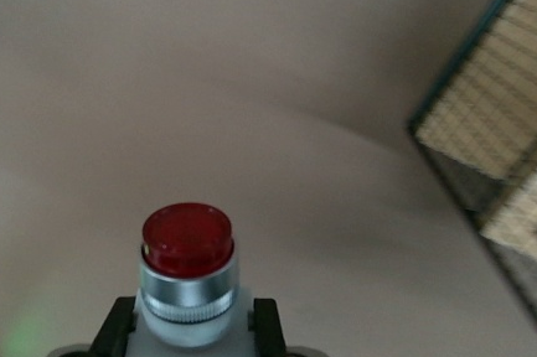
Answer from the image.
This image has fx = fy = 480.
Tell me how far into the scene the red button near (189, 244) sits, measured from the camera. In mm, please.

Its depth is about 124 millimeters.

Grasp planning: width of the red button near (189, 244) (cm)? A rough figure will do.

Probably around 2 centimeters.

